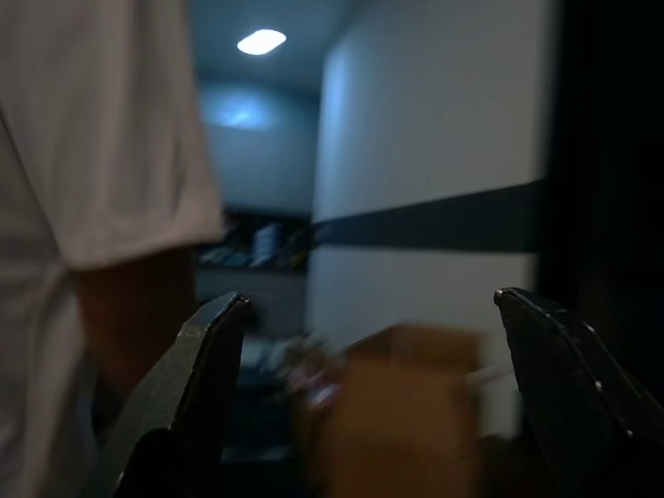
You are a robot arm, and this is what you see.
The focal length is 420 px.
Question: Compute the depth of the point at <126, 202> in camera coordinates. [centimetres] Number only.
Answer: 24.5

Question: Estimate the real-world distance between the point at <541, 396> and the point at <586, 385>. [centimetres] Number only.
Answer: 1.5

Question: Estimate the camera's range to the point at <570, 340>. [centimetres] Number only.
Answer: 7.7

Question: How far off is the point at <178, 177> from whoever took this picture, in centimetres? Number only.
Answer: 26.2

Question: Is it the case that the point at <550, 389> is closer to the camera than the point at <110, 198>? Return a boolean.
Answer: true

